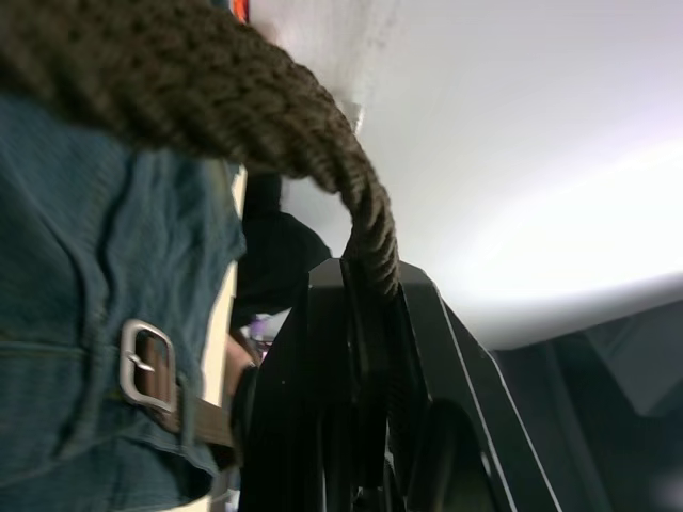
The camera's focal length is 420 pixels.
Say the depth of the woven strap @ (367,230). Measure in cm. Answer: 6.5cm, roughly.
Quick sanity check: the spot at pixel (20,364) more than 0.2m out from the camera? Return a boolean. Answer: false
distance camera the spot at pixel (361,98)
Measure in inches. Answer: I'd estimate 33.7in.
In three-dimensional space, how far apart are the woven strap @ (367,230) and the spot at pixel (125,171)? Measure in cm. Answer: The distance is about 14.5cm.
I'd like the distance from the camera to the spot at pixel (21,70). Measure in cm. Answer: The depth is 5.6cm.
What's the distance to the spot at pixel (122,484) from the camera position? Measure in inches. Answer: About 6.8in.
